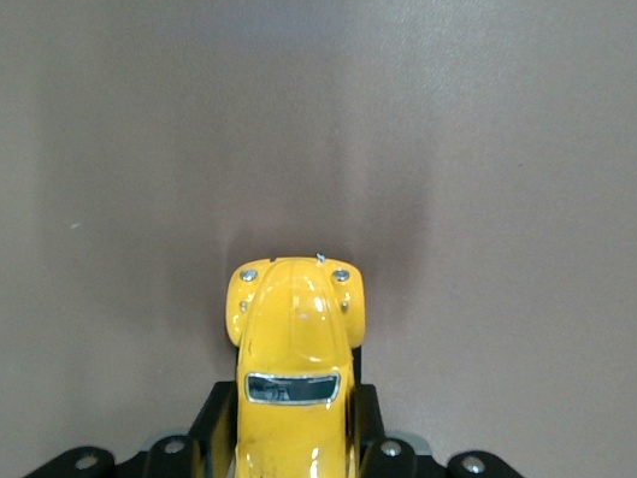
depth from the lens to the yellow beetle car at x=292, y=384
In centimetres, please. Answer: I'd estimate 14.6 centimetres.
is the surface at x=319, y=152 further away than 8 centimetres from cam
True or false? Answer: True.
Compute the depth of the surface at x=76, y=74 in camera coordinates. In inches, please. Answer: Its depth is about 6.6 inches.
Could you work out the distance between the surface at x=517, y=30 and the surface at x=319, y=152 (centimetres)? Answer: Looks like 8.1 centimetres.
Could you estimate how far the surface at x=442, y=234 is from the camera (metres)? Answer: I'd estimate 0.169 metres.
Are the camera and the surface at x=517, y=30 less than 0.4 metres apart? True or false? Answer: True.
